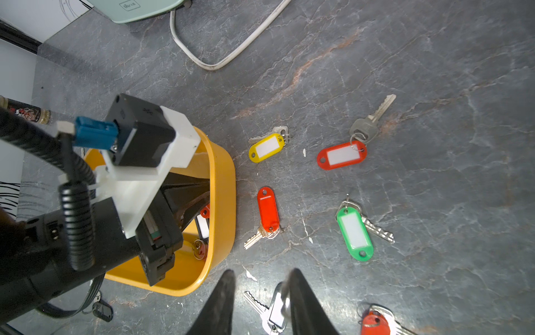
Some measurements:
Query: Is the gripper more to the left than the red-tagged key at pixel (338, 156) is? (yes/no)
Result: yes
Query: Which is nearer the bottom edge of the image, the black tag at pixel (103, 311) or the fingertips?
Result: The black tag at pixel (103, 311) is nearer the bottom of the image than the fingertips.
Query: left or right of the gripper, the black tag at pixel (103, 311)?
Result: Looks like left.
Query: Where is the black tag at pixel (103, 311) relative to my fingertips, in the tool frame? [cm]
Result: Move the gripper 27.2 centimeters left, 25.9 centimeters down and 11.7 centimeters forward.
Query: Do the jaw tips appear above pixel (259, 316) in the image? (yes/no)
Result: Yes.
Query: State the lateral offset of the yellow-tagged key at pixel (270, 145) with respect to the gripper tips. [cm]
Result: Something like 0.8 centimeters right.
